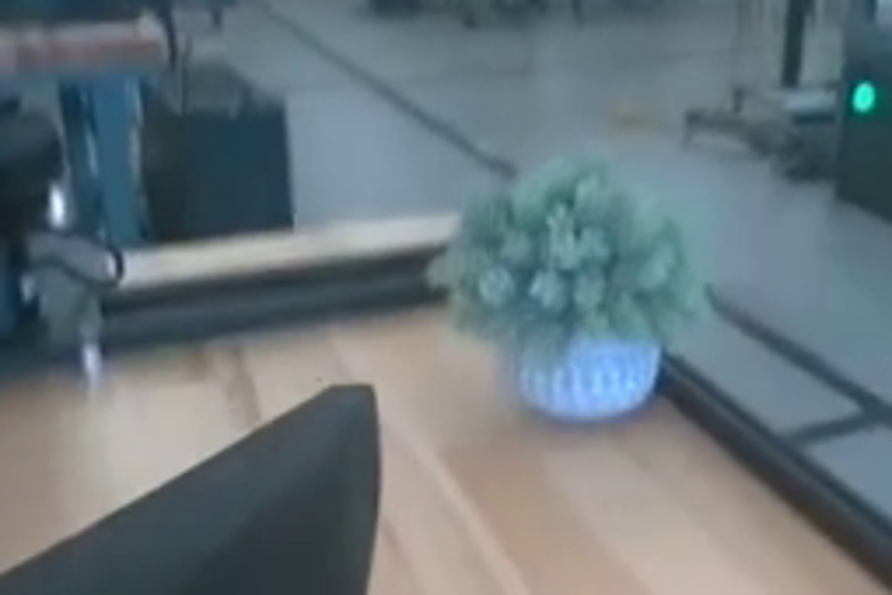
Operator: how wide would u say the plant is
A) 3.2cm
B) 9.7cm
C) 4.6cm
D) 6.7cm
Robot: B
